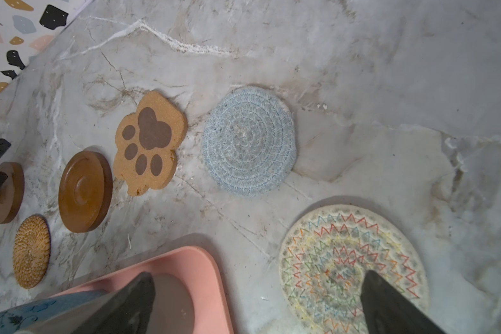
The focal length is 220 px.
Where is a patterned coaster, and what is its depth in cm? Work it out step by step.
Position in the image: (337, 252)
Opposite edges: (296, 318), (401, 232)
Apparent size = sqrt((401 - 296)^2 + (318 - 232)^2) = 136 px
Physical size ≈ 10.5 cm
Distance from the camera = focal length * physical size / apparent size = 220 * 10.5 / 136 = 17.0 cm
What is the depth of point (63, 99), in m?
0.37
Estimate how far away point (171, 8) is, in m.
0.29
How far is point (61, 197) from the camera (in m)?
0.32
